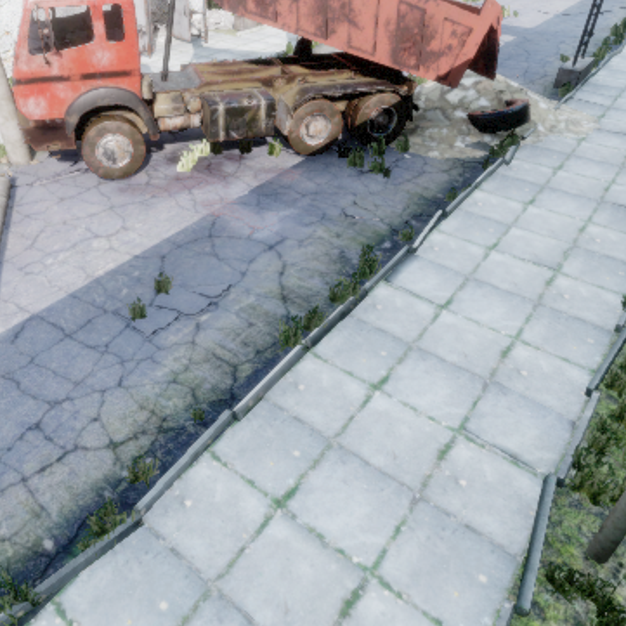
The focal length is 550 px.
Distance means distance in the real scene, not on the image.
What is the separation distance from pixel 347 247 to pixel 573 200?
192 inches

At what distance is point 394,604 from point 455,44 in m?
10.6

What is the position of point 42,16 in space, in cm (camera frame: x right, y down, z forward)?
(-843, -926, 1532)

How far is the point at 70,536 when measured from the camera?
528 centimetres

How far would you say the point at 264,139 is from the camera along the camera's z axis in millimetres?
12891

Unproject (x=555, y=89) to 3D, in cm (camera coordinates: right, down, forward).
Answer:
(697, -663, 1691)

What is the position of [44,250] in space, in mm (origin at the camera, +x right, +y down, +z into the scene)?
(-4551, -1047, 8733)

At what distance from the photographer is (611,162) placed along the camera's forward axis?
42.5ft

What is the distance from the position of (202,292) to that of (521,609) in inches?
206

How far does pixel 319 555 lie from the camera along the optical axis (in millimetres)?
5479

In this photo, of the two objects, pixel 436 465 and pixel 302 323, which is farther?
pixel 302 323

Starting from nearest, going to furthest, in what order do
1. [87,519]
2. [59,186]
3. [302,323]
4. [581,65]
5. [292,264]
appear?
[87,519] → [302,323] → [292,264] → [59,186] → [581,65]

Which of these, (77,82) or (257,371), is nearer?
(257,371)

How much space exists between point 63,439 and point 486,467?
460 centimetres

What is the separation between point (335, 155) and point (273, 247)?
409cm

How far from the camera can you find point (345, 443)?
6.49 meters

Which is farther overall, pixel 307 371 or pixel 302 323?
pixel 302 323

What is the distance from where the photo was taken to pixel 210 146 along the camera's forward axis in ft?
40.7

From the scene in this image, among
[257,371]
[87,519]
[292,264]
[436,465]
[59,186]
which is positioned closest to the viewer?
[87,519]

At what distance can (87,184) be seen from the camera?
34.8 feet

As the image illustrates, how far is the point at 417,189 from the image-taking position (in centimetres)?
1136

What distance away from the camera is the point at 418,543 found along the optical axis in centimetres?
572

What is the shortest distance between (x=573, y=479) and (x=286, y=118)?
27.0 feet
